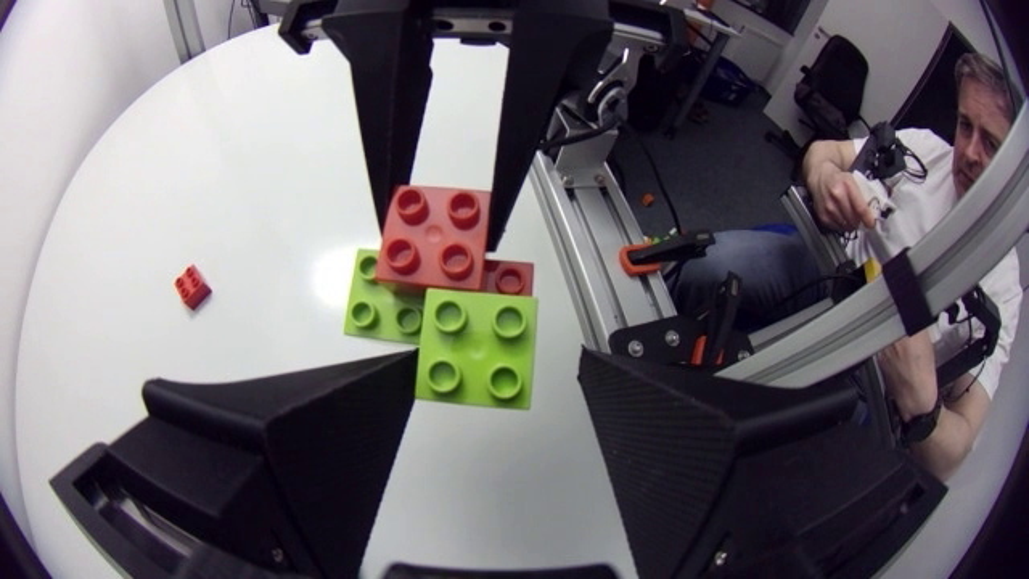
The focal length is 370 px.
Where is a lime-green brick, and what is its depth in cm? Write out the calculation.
Location: (476, 354)
Edge pixels: (419, 344), (533, 354)
Span in the image = √((533 - 419)² + (354 - 344)²) = 114 px
True span ≈ 3.1 cm
Distance from the camera = focal length × true span / span in the image = 370 × 3.1 / 114 = 10.1 cm
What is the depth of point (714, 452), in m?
0.044
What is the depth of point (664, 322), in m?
0.288
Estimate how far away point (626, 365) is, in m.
0.084
